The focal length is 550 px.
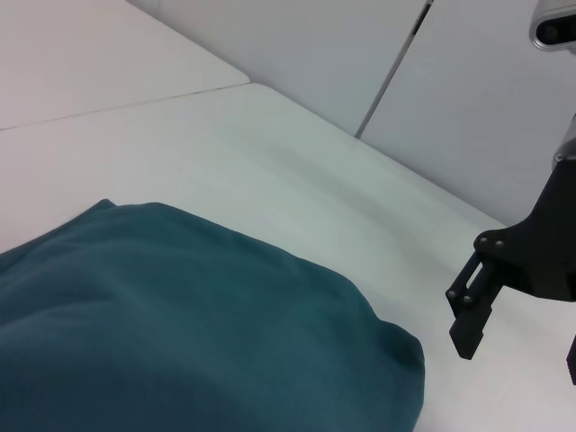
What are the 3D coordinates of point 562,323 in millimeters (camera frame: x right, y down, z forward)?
(290, 108, 574)

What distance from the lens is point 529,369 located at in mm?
473

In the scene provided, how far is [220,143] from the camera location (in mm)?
594

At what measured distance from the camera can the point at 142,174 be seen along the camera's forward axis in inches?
18.63

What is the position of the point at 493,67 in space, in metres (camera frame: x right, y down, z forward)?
(0.270, -0.194, 0.705)

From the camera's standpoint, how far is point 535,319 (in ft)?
1.83

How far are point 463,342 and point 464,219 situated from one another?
0.42 m

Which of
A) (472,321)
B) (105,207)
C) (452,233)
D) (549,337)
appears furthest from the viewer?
(452,233)

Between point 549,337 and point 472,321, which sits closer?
point 472,321

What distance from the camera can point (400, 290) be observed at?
493mm

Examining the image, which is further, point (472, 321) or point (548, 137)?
point (548, 137)

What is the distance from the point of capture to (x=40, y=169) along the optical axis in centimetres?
41.7

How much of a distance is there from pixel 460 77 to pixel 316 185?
0.27 meters

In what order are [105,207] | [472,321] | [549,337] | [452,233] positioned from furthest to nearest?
[452,233] → [549,337] → [105,207] → [472,321]

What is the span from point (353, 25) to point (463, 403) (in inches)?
21.06

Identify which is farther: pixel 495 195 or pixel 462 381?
pixel 495 195

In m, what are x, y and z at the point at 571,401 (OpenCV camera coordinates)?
(0.240, 0.151, 0.458)

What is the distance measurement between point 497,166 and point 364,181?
0.20 meters

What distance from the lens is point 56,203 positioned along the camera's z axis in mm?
392

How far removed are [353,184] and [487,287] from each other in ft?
1.13

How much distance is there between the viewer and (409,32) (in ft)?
2.40

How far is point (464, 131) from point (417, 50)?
0.13 m

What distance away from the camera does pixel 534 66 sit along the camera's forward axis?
68.7cm
